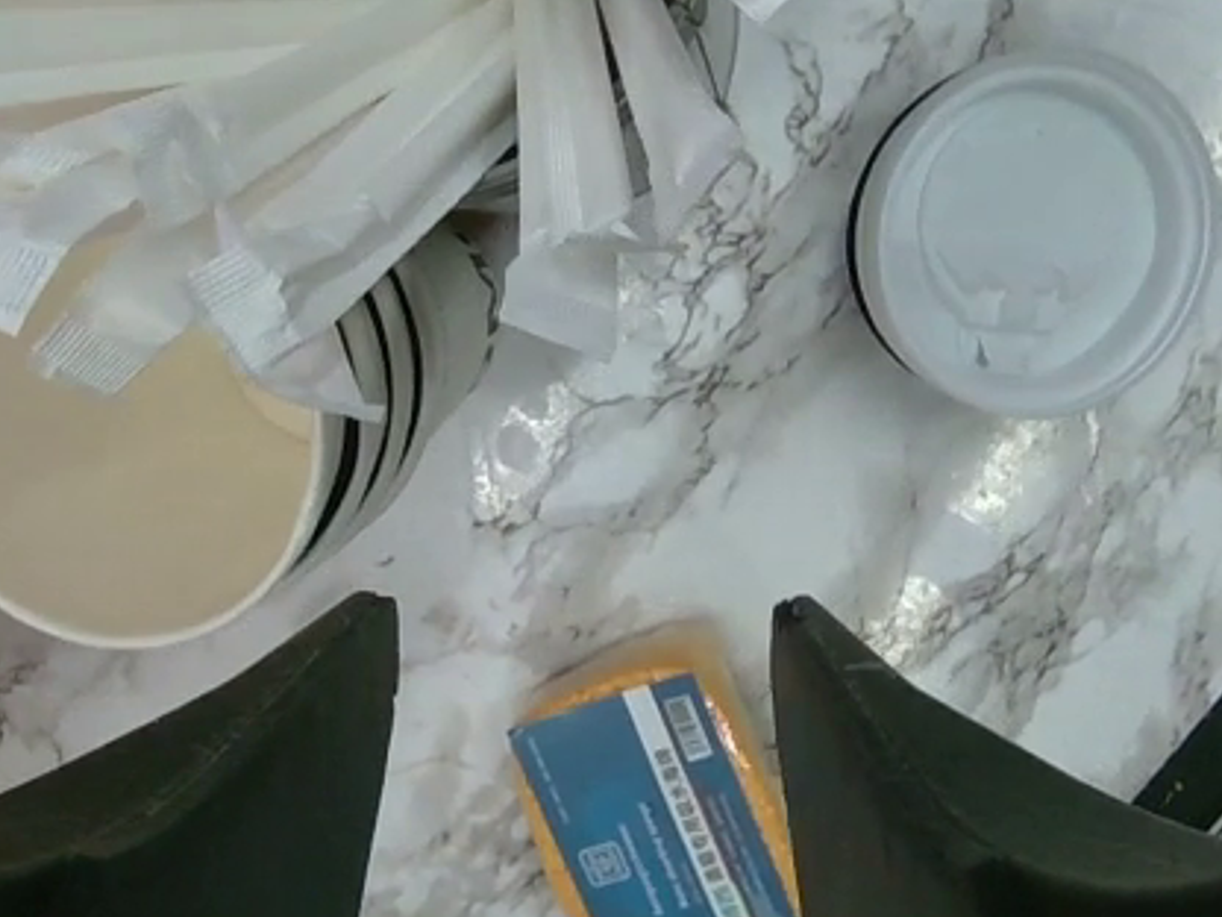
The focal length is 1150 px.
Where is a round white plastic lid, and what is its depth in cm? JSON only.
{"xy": [1029, 224], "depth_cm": 30.3}
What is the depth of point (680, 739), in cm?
33.7
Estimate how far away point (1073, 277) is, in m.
0.308
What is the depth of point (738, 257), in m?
0.338
